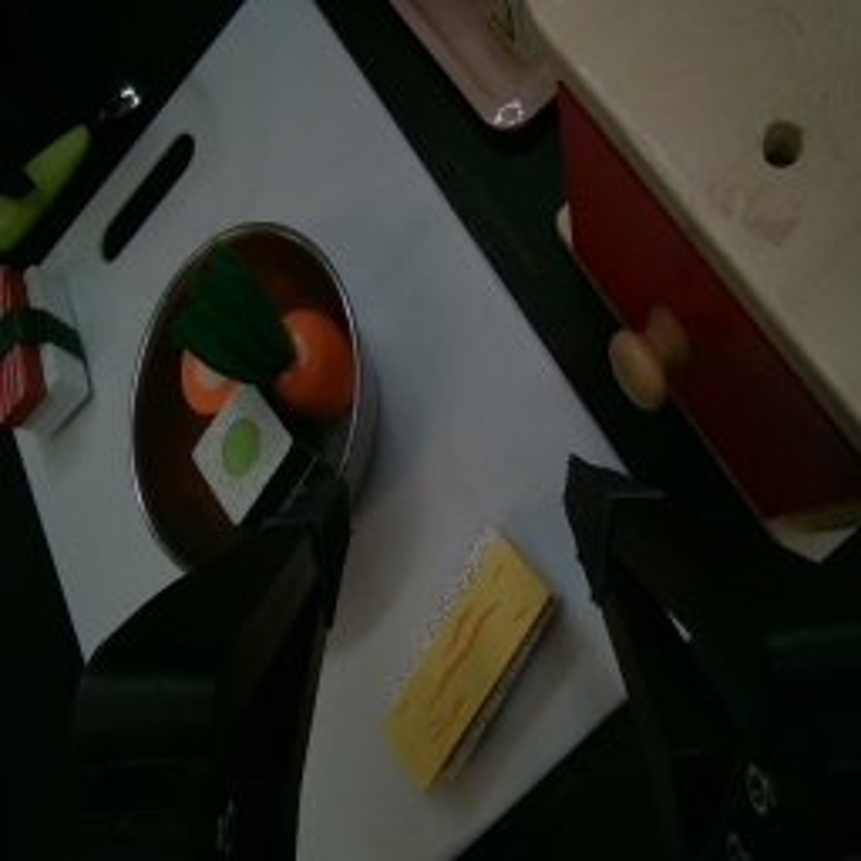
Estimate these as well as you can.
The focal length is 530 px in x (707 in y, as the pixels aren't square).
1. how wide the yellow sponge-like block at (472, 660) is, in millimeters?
33mm.
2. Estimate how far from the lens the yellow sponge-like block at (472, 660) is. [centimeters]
19.5cm.
